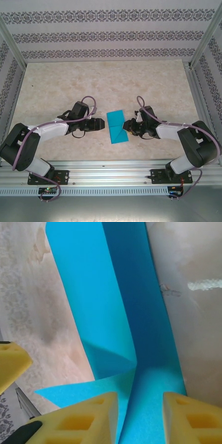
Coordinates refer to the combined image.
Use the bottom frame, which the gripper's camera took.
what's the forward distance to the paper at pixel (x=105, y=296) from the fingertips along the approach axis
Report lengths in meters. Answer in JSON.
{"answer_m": 0.046}
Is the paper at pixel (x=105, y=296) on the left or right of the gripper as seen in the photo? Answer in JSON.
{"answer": "left"}
